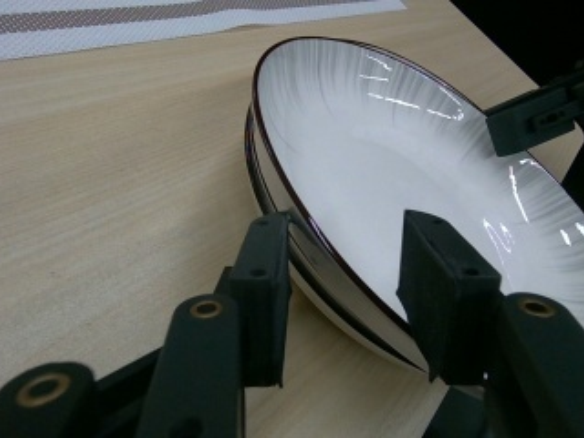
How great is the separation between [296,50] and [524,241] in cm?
15.9

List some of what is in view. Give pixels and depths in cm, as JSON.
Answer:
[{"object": "top plate", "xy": [404, 145], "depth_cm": 22.4}]

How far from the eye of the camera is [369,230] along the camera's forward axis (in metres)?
0.180

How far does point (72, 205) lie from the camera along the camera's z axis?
14.5 centimetres

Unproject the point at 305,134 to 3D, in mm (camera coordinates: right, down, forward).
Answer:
(7, -40, 189)

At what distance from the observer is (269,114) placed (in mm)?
170

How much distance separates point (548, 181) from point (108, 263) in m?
0.229

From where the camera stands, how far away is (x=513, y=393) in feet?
0.206

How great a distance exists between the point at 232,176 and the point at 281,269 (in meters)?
0.114

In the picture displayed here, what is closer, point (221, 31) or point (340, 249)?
point (340, 249)

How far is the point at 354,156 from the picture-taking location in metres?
0.203

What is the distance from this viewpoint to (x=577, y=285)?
19.3cm

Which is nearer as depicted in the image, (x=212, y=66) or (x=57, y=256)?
(x=57, y=256)

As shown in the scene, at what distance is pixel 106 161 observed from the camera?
0.525ft

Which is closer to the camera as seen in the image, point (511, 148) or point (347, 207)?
point (347, 207)

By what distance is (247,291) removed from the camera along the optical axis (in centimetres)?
7.0

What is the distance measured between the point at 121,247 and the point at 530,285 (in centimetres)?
19.3

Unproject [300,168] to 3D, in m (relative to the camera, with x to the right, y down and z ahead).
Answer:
(0.004, -0.023, 0.178)
